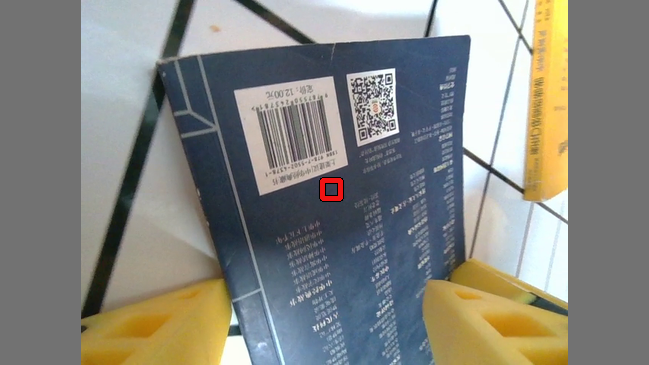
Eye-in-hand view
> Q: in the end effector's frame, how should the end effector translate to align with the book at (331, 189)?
Right: 0.1 cm; up: 2.7 cm.
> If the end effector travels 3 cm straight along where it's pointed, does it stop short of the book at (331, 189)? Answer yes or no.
No.
